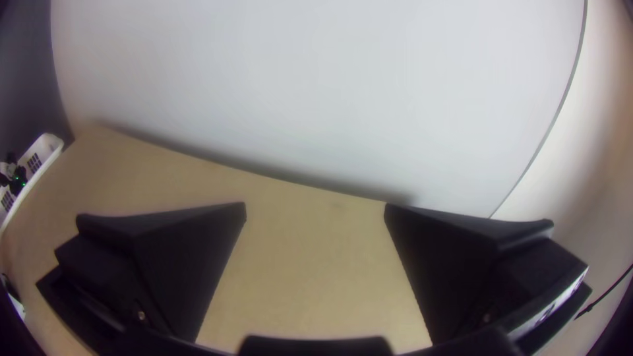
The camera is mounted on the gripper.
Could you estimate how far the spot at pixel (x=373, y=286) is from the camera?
around 32.8 cm
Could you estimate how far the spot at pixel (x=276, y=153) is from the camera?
around 59.2 cm
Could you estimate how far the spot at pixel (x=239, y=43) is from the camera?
around 43.1 cm
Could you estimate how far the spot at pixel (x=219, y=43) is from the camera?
around 43.4 cm
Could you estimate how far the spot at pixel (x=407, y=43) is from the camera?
around 38.7 cm
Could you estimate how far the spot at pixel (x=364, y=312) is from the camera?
around 28.9 cm
